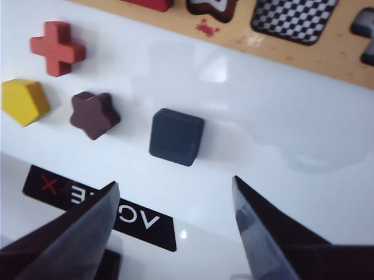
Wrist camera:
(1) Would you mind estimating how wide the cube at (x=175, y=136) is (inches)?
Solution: about 1.3in
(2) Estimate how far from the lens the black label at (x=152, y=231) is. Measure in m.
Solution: about 0.292m
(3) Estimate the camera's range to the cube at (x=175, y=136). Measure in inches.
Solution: about 6.8in
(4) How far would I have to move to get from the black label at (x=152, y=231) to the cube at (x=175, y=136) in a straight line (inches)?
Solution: about 6.3in
